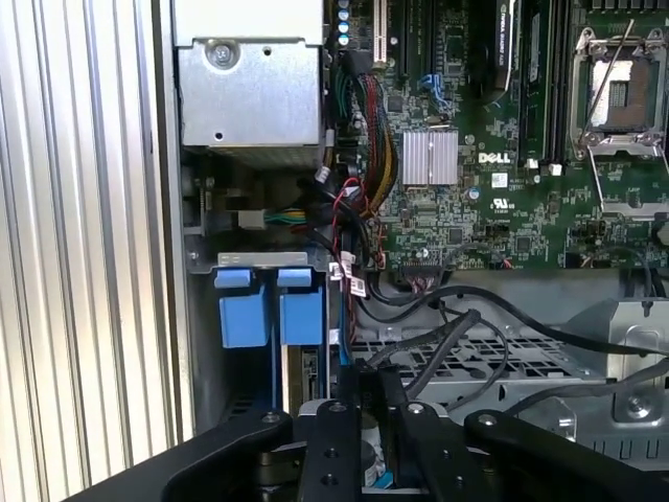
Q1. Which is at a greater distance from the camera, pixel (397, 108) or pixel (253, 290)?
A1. Pixel (397, 108).

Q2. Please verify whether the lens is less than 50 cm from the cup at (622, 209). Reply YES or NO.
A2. I can't see the cup here.

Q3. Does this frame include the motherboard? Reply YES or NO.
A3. YES.

